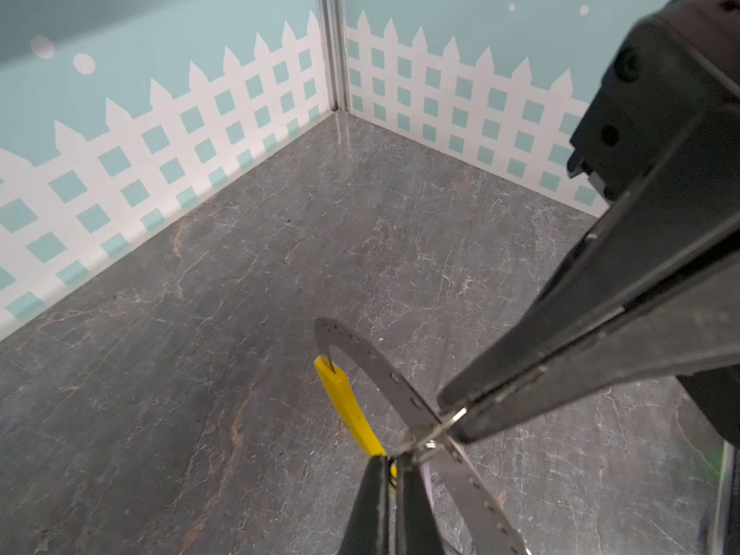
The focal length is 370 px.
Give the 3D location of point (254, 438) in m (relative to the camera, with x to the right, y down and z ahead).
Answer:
(-0.113, 0.148, 0.374)

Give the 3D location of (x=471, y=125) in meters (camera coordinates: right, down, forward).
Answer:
(0.181, -0.252, 0.631)

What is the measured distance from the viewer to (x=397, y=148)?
65.5 cm

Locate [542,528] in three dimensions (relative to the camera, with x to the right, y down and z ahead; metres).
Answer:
(0.152, 0.204, 0.315)

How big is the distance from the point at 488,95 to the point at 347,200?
11.04 inches

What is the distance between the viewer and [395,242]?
52.1 cm

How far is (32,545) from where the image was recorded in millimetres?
333

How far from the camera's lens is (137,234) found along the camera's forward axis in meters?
0.57

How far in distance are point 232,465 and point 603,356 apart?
1.225 feet

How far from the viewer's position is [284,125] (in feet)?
2.30

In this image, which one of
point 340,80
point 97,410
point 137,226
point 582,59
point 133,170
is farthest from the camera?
point 340,80

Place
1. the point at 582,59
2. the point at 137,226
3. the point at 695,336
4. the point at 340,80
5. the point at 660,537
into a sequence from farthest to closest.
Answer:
1. the point at 340,80
2. the point at 137,226
3. the point at 582,59
4. the point at 660,537
5. the point at 695,336

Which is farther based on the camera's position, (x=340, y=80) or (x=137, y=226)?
(x=340, y=80)

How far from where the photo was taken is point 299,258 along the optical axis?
1.669 ft

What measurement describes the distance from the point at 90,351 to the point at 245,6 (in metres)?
0.49

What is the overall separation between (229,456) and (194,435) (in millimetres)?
43

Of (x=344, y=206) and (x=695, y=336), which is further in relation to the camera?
(x=344, y=206)

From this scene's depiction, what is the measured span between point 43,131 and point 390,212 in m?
0.42

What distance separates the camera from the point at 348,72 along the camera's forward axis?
728mm

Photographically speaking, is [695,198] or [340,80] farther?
[340,80]

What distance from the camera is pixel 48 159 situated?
0.45m

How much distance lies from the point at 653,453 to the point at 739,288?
0.39 m

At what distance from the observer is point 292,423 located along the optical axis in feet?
1.25
